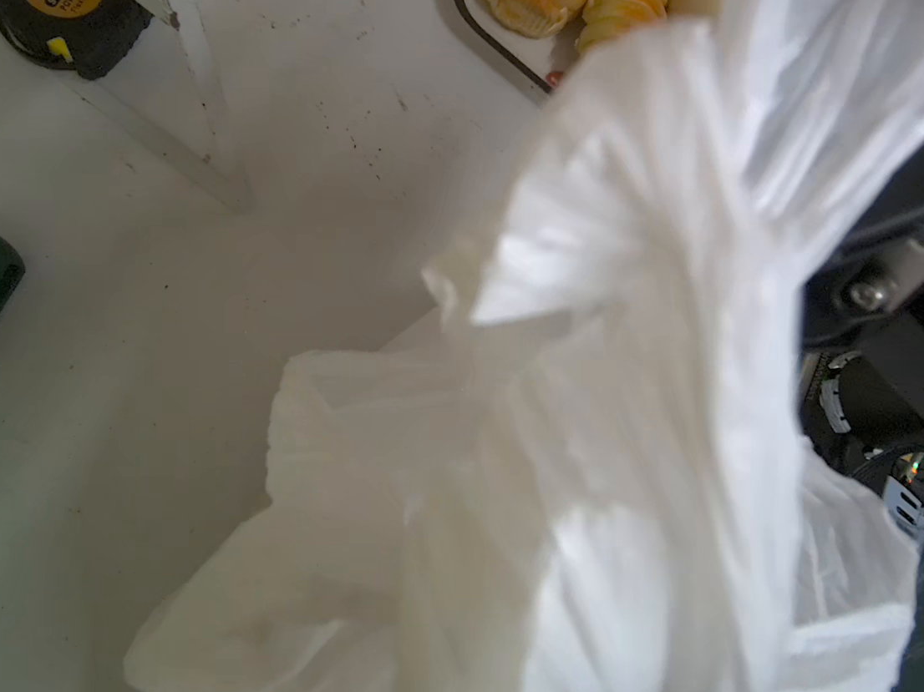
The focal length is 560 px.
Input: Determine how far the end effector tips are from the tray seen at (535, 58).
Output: approx. 0.396 m
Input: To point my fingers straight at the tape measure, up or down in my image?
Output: up
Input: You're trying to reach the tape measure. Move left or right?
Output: left
